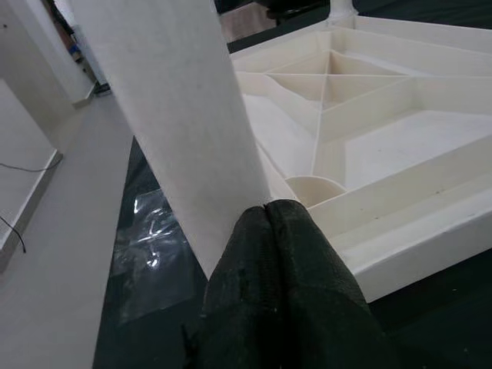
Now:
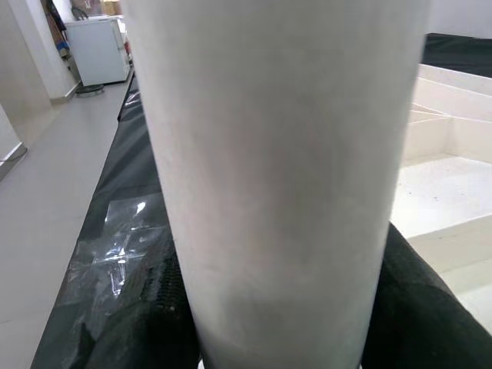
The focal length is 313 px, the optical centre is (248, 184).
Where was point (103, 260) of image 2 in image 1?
[137, 242]
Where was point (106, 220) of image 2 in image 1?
[135, 211]
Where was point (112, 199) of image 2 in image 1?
[137, 195]
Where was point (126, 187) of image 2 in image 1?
[147, 182]
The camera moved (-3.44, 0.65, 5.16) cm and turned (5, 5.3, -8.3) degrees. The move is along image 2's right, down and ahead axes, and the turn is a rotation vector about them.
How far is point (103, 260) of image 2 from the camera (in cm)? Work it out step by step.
Same point in image 1: (137, 242)
Lens distortion: small
Corrected for the turn = (137, 242) rotated by (-5, -5.3, 8.3) degrees = (91, 254)
Shift in x = 91 - 103 = -12 px
Pixels from centre = 91 - 248 = -157 px
Depth = (focal length * move right - pixels from centre * move ahead) / shift = (313 * (-3.44) - (-157) * 5.16) / (-12) = (-1076.72 - (-810.12)) / (-12) = -266.6 / (-12) = 22.2 cm
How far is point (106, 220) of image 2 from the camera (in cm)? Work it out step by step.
Same point in image 1: (135, 211)
Lens distortion: small
Corrected for the turn = (135, 211) rotated by (-5, -5.3, 8.3) degrees = (95, 221)
Shift in x = 95 - 106 = -11 px
Pixels from centre = 95 - 248 = -153 px
Depth = (focal length * move right - pixels from centre * move ahead) / shift = (313 * (-3.44) - (-153) * 5.16) / (-11) = (-1076.72 - (-789.48)) / (-11) = -287.24 / (-11) = 26.1 cm
